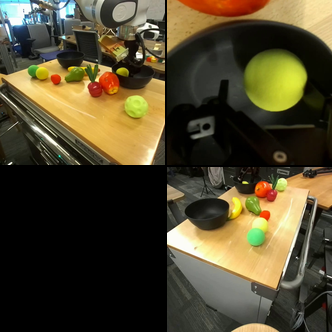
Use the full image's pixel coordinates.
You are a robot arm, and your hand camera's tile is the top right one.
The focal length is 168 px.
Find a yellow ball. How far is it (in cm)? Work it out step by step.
Location: (276, 80)
Endpoints: (243, 80), (307, 80)
Span in pixels = 307 − 243 = 64 px
Physical span ≈ 5.8 cm
Depth = focal length × physical span ÷ span in pixels = 168 × 5.8 ÷ 64 = 15.2 cm
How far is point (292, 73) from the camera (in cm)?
14.4
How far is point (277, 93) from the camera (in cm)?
14.5
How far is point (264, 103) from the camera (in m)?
0.153
